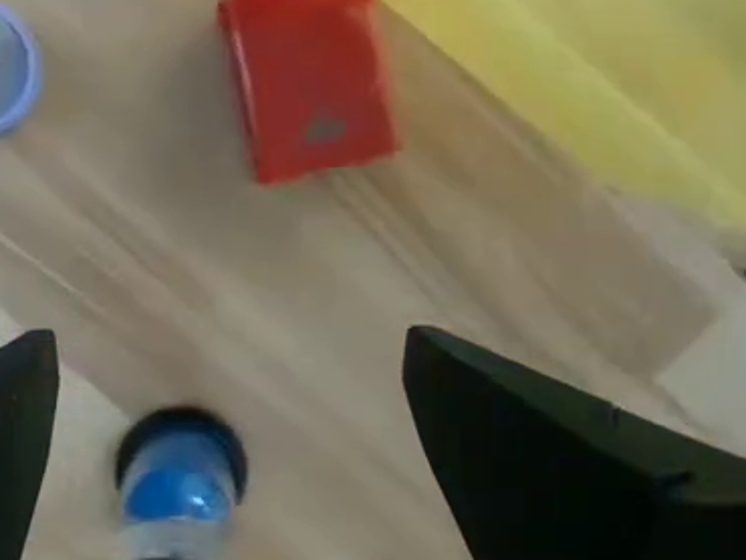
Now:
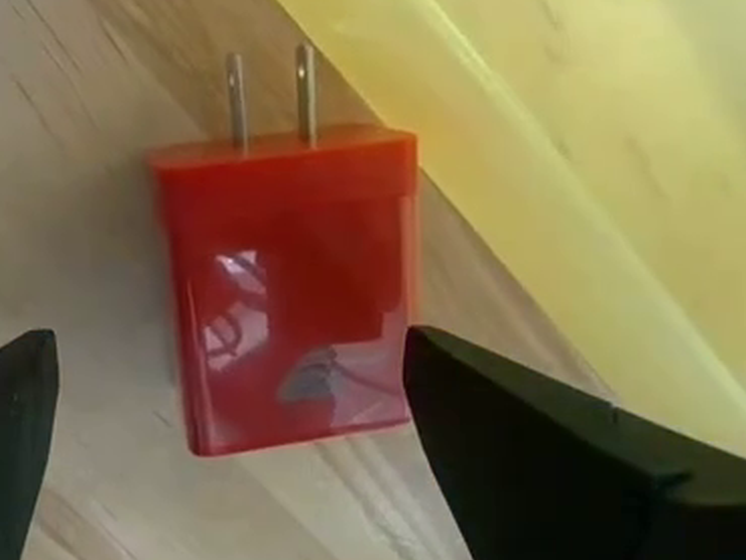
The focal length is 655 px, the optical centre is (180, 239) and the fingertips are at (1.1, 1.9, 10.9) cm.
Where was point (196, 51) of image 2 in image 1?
out of view
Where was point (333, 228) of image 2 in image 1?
[324, 26]
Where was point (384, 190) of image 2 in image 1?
out of view
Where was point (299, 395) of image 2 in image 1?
[319, 140]
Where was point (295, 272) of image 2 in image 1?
[305, 58]
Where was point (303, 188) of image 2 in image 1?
[302, 2]
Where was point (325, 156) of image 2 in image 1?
out of view
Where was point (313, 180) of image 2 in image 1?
out of view
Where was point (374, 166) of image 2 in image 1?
out of view
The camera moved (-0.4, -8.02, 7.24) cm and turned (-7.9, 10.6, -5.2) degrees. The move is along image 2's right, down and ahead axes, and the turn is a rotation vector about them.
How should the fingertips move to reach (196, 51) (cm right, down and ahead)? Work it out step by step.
Match in image 1: out of view, so can't triangulate
Depth ≈ 12.7 cm
Right of the camera = (x - centre x) * depth / focal length = (196 - 180) * 12.7 / 655 = 0.3 cm
Down from the camera = (y - centre y) * depth / focal length = (51 - 239) * 12.7 / 655 = -3.6 cm
From the fingertips = (right, down, depth) - fingertips = (0.3, -3.6, 12.7) - (1.1, 1.9, 10.9) = (-0.8, -5.5, 1.8) cm
Between the fingers? no
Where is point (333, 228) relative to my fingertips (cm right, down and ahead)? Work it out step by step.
Match in image 1: (324, 26)
Lens distortion: small
With the camera's turn undone = (324, 26) rotated by (7.9, -10.6, 5.2) degrees = (228, -63)
Parallax in y = -63 - 228 = -291 px
Pixels from centre = -63 - 239 = -302 px
Depth = (focal length * move down - pixels from centre * move ahead) / parallax = (655 * (-8.02) - (-302) * 7.24) / (-291) = (-5253.1 - (-2186.48)) / (-291) = -3066.62 / (-291) = 10.5 cm
Right of the camera = (x - centre x) * depth / focal length = (333 - 180) * 10.5 / 655 = 2.5 cm
Down from the camera = (y - centre y) * depth / focal length = (228 - 239) * 10.5 / 655 = -0.2 cm
From the fingertips = (right, down, depth) - fingertips = (2.5, -0.2, 10.5) - (1.1, 1.9, 10.9) = (1.4, -2.1, -0.4) cm
Between the fingers? no
